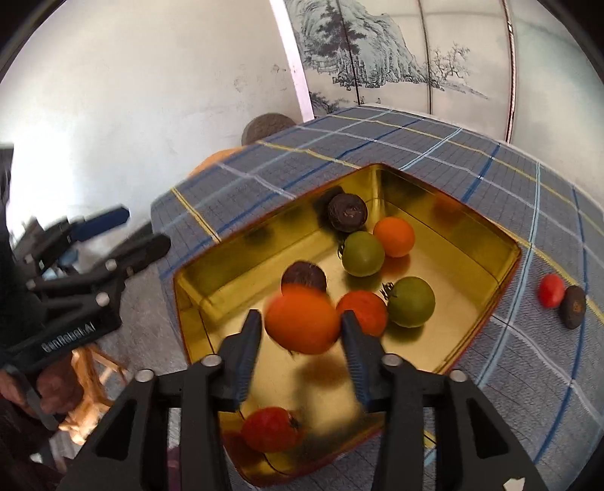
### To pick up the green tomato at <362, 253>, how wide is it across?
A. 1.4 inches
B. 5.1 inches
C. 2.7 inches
A

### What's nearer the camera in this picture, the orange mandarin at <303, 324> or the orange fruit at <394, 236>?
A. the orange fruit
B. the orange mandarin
B

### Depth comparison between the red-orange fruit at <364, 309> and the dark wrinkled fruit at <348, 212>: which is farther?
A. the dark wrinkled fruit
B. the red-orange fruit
A

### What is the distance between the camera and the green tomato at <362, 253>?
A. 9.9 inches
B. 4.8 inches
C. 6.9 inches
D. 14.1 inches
C

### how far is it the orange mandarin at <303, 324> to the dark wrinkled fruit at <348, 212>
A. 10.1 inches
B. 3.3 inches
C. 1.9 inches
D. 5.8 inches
D

